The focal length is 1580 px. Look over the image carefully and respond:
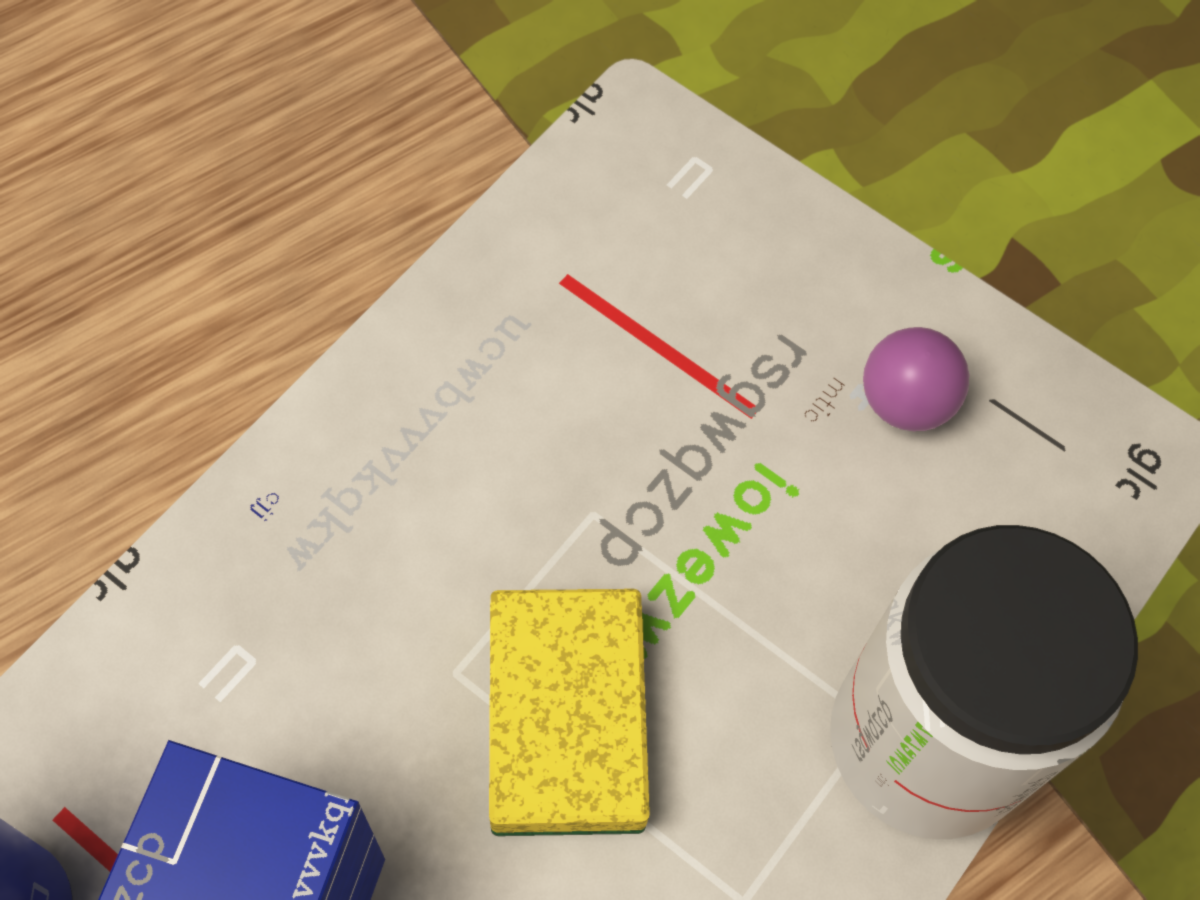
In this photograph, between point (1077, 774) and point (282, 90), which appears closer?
point (282, 90)

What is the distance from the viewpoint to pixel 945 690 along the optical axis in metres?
0.477

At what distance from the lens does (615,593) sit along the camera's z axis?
1.970ft

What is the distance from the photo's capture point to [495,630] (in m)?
0.592

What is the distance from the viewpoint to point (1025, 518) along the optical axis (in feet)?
2.122

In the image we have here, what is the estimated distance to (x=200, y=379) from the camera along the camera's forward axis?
66.2cm

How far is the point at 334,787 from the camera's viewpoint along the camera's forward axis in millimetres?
590

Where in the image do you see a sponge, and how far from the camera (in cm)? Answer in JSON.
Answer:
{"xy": [567, 713], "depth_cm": 58.0}

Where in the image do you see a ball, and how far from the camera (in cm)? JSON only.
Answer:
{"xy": [916, 379], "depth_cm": 62.7}

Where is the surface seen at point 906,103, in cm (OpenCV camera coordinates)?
(30.6, -34.5, 157.4)

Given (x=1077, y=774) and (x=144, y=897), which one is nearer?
(x=144, y=897)

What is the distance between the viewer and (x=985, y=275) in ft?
4.895

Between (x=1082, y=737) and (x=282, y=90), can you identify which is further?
(x=282, y=90)

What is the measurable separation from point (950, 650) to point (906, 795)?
88 millimetres

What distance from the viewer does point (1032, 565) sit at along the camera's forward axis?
49.5cm

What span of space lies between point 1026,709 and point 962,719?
0.020 meters

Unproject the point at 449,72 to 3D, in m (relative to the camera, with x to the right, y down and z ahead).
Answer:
(-0.070, -0.175, 0.734)

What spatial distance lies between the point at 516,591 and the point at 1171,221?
1.128 metres

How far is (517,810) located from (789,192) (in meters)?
0.308
